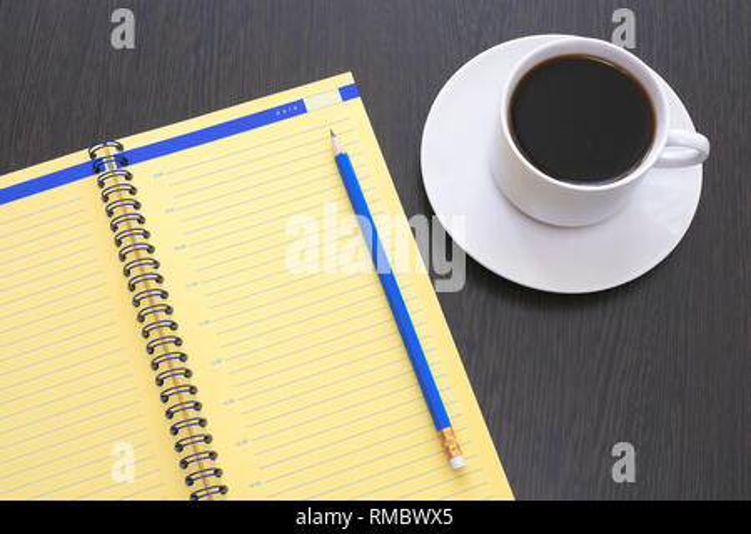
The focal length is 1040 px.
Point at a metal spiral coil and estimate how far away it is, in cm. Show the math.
Location: (156, 321)
Edge pixels: (102, 144), (209, 498)
Size in pixels = √((209 − 102)² + (498 − 144)²) = 370 px
Real size ≈ 18.7 cm
Distance from the camera = focal length × real size ÷ size in pixels = 1040 × 18.7 ÷ 370 = 52.6 cm
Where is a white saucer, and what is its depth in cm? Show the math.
Location: (523, 232)
Edge pixels: (426, 129), (660, 259)
Size in pixels = √((660 − 426)² + (259 − 129)²) = 268 px
Real size ≈ 13.2 cm
Distance from the camera = focal length × real size ÷ size in pixels = 1040 × 13.2 ÷ 268 = 51.2 cm
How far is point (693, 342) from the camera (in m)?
0.528
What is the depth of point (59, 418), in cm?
52.1
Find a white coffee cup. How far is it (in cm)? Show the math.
Location: (578, 196)
Edge pixels: (501, 189), (668, 105)
Size in pixels = √((668 − 501)² + (189 − 105)²) = 187 px
Real size ≈ 8.6 cm
Distance from the camera = focal length × real size ÷ size in pixels = 1040 × 8.6 ÷ 187 = 47.8 cm
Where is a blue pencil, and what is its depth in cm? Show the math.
Location: (398, 306)
Edge pixels: (331, 132), (458, 466)
Size in pixels = √((458 − 331)² + (466 − 132)²) = 357 px
Real size ≈ 17.7 cm
Distance from the camera = focal length × real size ÷ size in pixels = 1040 × 17.7 ÷ 357 = 51.6 cm
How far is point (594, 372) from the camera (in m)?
0.524
